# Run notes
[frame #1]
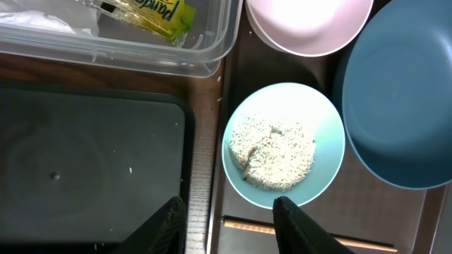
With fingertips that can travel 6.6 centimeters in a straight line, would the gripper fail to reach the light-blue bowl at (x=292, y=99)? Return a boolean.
True
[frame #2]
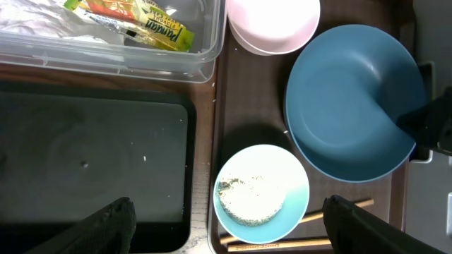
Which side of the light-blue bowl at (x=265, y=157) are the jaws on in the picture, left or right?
Left.
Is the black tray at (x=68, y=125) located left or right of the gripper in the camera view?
Left.
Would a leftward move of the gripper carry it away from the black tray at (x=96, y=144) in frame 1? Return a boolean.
False
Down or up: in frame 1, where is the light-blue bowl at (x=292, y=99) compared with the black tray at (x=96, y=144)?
Up.
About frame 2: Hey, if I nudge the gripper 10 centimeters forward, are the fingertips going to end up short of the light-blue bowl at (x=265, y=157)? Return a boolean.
True
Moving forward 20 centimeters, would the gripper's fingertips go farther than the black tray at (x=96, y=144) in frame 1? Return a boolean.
True
